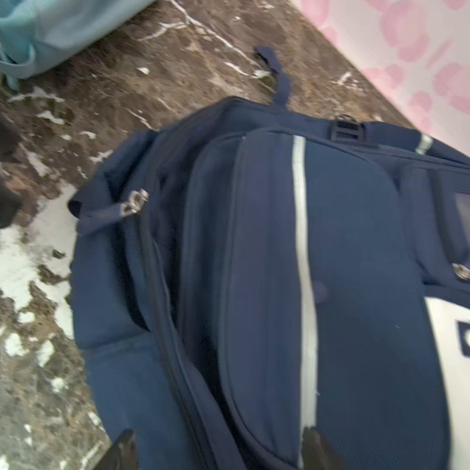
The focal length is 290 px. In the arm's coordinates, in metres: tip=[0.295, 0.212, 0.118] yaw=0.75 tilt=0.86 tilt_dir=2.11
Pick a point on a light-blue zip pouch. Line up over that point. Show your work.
Light-blue zip pouch: pixel (49, 30)
Spot straight below the gripper: (193, 410)
Offset right in the picture ≈ -0.113 m
Offset up in the picture ≈ 0.250 m
Picture right, in the arm's axes = (cos(yaw), sin(yaw)) = (cos(0.75), sin(0.75)) = (0.732, 0.682)
Picture up, in the arm's axes = (-sin(yaw), cos(yaw)) = (-0.682, 0.732)
Move = offset right × picture right + offset up × picture up = -0.113 × (0.732, 0.682) + 0.250 × (-0.682, 0.732) = (-0.253, 0.106) m
Target = tip + move = (0.295, 0.212) + (-0.253, 0.106) = (0.042, 0.318) m
Length of the move = √((-0.253)² + 0.106²) = 0.274 m
Lined up before the move (within 0.02 m)? 0.274 ≥ 0.02, so no
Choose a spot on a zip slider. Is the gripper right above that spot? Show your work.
Zip slider: pixel (136, 200)
Spot straight below the gripper: (193, 410)
Offset right in the picture ≈ -0.033 m
Offset up in the picture ≈ 0.096 m
Picture right, in the arm's axes = (cos(yaw), sin(yaw)) = (cos(0.75), sin(0.75)) = (0.732, 0.682)
Picture up, in the arm's axes = (-sin(yaw), cos(yaw)) = (-0.682, 0.732)
Move = offset right × picture right + offset up × picture up = -0.033 × (0.732, 0.682) + 0.096 × (-0.682, 0.732) = (-0.090, 0.048) m
Target = tip + move = (0.295, 0.212) + (-0.090, 0.048) = (0.205, 0.260) m
Length of the move = √((-0.090)² + 0.048²) = 0.102 m
Lined up (within 0.02 m)? 0.102 ≥ 0.02, so no
